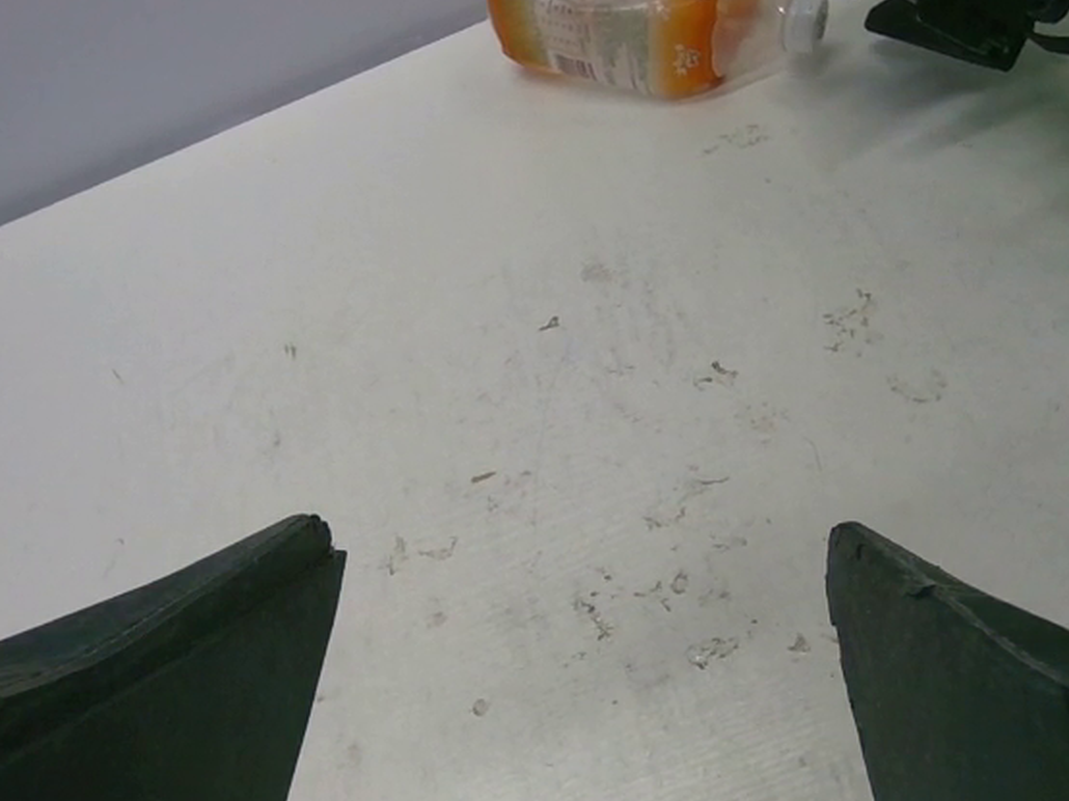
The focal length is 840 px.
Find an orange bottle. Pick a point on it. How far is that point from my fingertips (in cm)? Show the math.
Where the fingertips would meet: pixel (576, 536), depth ≈ 14.9 cm
Orange bottle: pixel (647, 29), depth ≈ 46.0 cm
Forward = object depth - fingertip depth = 46.0 - 14.9 = 31.1 cm
Right of the fingertips ≈ 2.8 cm
Down from the fingertips ≈ -24.4 cm
Total distance = sqrt(forward^2 + right^2 + down^2) = sqrt(31.1^2 + 2.8^2 + (-24.4)^2) = 39.6 cm
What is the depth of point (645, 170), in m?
0.479
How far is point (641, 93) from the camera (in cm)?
50.6
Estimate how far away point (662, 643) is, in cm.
34.8
